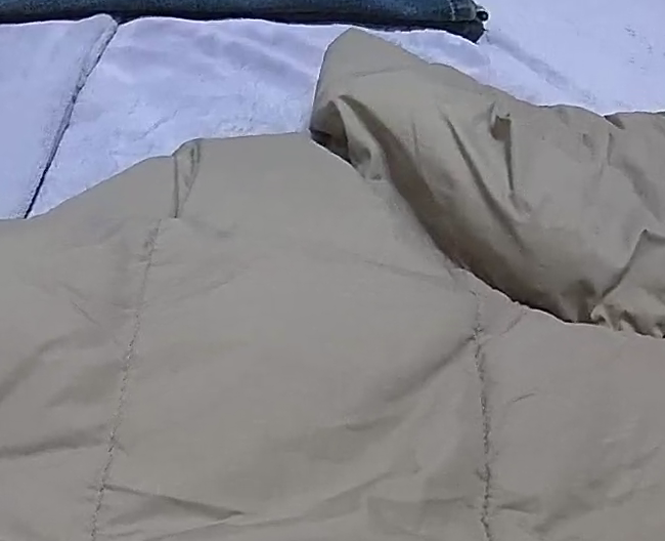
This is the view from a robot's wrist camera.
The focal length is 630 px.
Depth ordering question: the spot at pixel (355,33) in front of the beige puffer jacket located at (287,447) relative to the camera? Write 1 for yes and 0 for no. 0
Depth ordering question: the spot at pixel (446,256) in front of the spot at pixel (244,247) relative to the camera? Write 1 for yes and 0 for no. 0
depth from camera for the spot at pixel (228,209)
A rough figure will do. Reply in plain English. It's roughly 207 mm from the lens.
